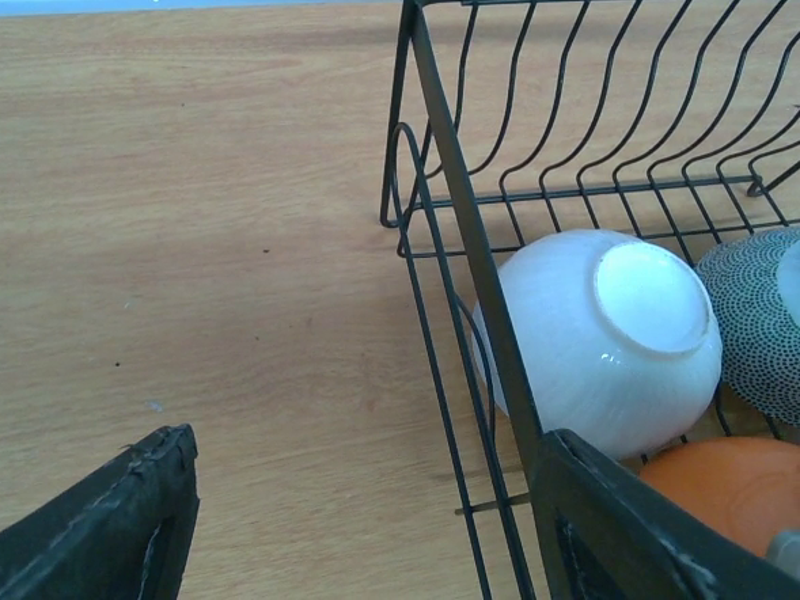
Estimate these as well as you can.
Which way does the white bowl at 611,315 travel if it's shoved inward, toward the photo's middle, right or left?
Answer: Left.
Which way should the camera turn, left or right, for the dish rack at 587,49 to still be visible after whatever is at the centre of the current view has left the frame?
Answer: Right.
